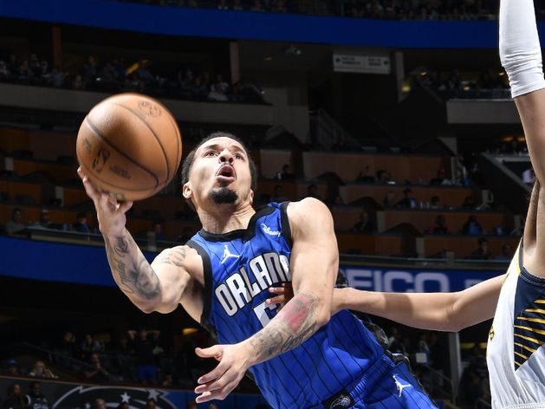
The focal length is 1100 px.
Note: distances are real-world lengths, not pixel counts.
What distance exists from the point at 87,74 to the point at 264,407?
513 inches

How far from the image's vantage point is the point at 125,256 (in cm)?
450

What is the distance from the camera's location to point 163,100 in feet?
95.0

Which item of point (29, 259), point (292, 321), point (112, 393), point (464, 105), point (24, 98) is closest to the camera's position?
point (292, 321)

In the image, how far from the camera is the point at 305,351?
488cm

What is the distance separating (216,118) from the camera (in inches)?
1175

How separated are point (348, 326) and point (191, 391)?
14183mm

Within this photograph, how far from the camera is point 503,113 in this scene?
32.1 metres

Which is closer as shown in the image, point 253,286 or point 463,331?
point 253,286

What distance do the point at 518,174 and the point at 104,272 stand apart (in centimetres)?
1390

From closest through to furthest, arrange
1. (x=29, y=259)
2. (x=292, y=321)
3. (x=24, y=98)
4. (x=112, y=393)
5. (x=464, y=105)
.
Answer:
(x=292, y=321)
(x=112, y=393)
(x=29, y=259)
(x=24, y=98)
(x=464, y=105)

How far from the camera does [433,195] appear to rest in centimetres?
2925

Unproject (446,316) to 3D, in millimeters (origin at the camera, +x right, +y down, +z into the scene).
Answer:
(763, 492, 4832)

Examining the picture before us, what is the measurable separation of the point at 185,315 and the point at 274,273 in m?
20.7

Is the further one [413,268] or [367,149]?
[367,149]

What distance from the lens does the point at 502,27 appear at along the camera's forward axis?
3.59 meters

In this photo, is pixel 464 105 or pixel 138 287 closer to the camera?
pixel 138 287

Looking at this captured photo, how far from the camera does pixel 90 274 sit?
22.6m

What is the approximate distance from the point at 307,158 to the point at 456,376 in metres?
7.78

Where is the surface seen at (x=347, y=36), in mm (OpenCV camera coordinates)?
(2142, -4764, 31243)

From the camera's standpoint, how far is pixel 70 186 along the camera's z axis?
24.8 m

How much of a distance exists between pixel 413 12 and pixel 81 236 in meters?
14.9

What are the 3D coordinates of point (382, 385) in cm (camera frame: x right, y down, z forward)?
(50, 82, 503)
